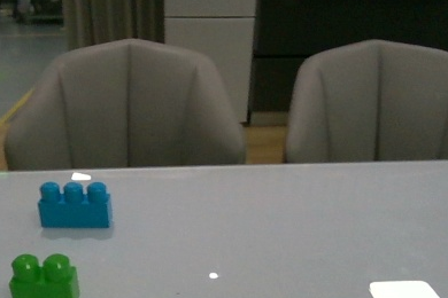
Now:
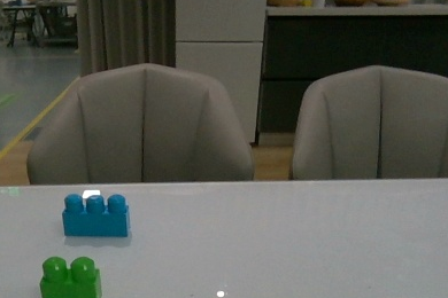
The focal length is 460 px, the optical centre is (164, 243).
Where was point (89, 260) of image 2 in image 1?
[63, 258]
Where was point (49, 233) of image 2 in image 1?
[25, 224]
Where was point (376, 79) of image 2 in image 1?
[374, 54]
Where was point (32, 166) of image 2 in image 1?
[10, 151]
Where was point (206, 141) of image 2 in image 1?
[195, 122]
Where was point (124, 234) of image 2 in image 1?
[106, 225]
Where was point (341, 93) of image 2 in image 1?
[338, 69]
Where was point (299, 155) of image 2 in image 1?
[293, 135]
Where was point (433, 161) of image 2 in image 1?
[434, 141]
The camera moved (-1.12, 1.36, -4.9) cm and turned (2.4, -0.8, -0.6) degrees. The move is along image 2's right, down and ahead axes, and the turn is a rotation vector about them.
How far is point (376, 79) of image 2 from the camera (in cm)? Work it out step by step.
Same point in image 1: (374, 54)
Lens distortion: small
Without the rotation = (374, 54) rotated by (-2.4, 0.8, 0.6) degrees = (380, 77)
Shift in x = 380 − 376 = 4 px, too small to triangulate
Estimated depth ≈ 101.9 cm
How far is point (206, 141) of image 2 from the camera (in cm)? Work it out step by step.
Same point in image 1: (195, 122)
Lens distortion: small
Without the rotation = (195, 122) rotated by (-2.4, 0.8, 0.6) degrees = (202, 143)
Shift in x = 202 − 206 = -4 px, too small to triangulate
Estimated depth ≈ 98.5 cm
